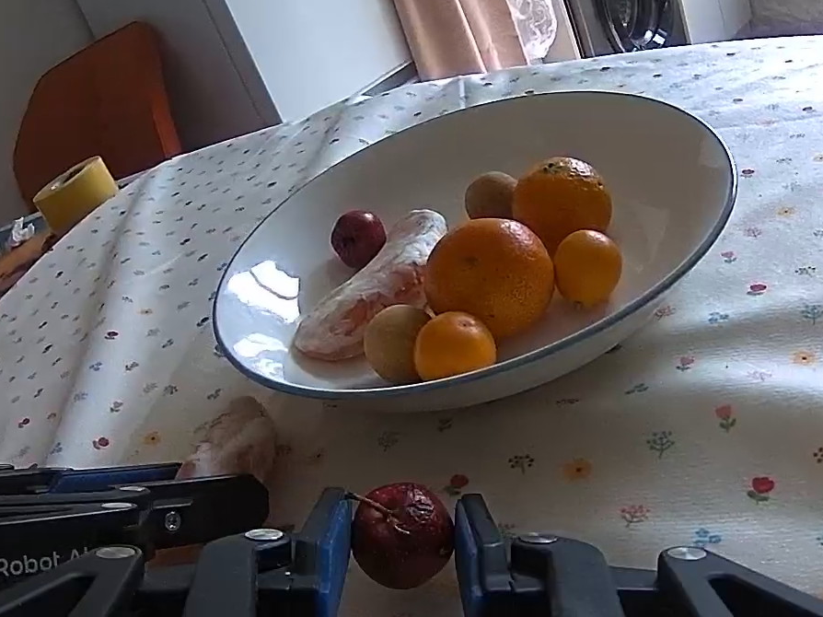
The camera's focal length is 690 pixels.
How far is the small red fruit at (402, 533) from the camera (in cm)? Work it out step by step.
True size ≈ 2.2 cm
Opposite edges: (402, 483), (402, 589)
Size in pixels = 589 - 483 = 106 px
Depth = focal length · true size / size in pixels = 690 · 2.2 / 106 = 14.3 cm
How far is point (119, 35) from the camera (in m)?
1.133
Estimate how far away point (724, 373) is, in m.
0.195
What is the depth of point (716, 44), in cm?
42.0
